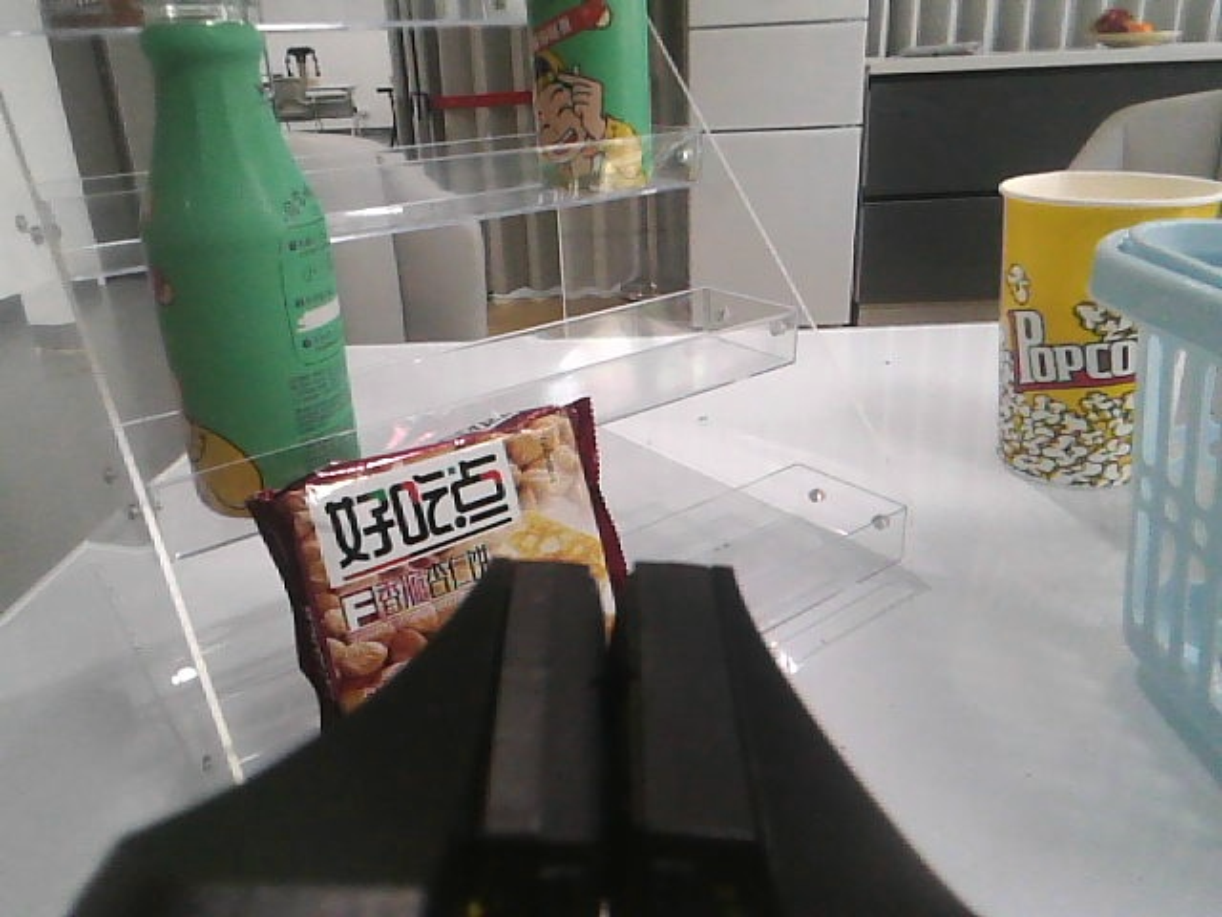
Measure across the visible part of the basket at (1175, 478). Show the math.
Physical size ~ 19.8 cm
Opposite edges: (1156, 222), (1156, 705)
Apparent size = 705 - 222 = 483 px
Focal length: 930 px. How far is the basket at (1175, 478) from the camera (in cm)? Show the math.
Distance from the camera = focal length * physical size / apparent size = 930 * 19.8 / 483 = 38.1 cm
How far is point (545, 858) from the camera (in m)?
0.070
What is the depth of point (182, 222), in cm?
33.0
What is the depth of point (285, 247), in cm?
34.1
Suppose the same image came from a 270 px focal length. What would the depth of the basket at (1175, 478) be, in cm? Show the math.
Distance from the camera = focal length * physical size / apparent size = 270 * 19.8 / 483 = 11.1 cm
